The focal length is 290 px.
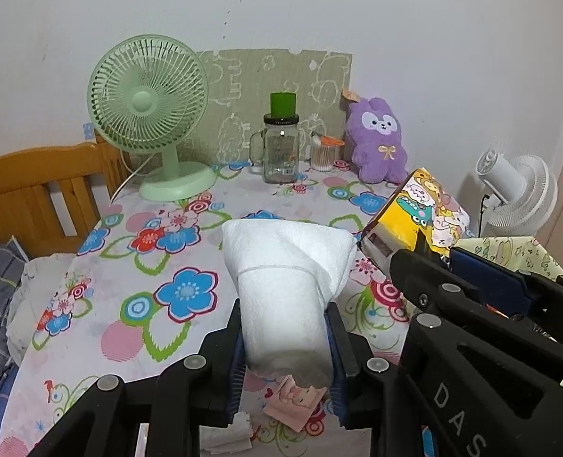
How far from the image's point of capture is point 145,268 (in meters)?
0.380

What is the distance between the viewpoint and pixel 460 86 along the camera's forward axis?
2.127 feet

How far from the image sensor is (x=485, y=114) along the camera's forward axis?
697 mm

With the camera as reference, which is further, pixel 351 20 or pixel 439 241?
pixel 351 20

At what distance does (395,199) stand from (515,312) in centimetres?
8.3

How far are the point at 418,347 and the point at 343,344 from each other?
2.6cm

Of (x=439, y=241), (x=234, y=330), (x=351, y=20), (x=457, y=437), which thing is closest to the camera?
(x=457, y=437)

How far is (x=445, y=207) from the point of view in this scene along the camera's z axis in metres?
0.157

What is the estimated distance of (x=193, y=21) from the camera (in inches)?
20.02

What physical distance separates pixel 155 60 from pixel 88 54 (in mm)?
337

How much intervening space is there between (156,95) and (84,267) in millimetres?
291

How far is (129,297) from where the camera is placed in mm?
332

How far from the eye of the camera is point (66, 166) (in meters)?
0.598

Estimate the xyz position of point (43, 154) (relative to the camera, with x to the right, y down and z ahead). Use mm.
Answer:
(-638, -201, 566)

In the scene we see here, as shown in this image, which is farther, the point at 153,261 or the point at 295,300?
the point at 153,261

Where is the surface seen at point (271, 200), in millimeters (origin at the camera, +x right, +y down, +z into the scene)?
(-18, -52, 543)

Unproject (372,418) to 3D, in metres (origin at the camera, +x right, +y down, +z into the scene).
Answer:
(0.023, 0.049, 0.060)

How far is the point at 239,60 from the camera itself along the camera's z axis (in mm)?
579

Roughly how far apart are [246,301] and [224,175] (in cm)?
57.4

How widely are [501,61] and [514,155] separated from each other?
1.173 feet

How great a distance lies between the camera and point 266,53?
0.576 metres

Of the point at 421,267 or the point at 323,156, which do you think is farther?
the point at 323,156

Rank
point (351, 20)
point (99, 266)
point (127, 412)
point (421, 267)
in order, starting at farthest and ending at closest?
point (351, 20)
point (99, 266)
point (421, 267)
point (127, 412)
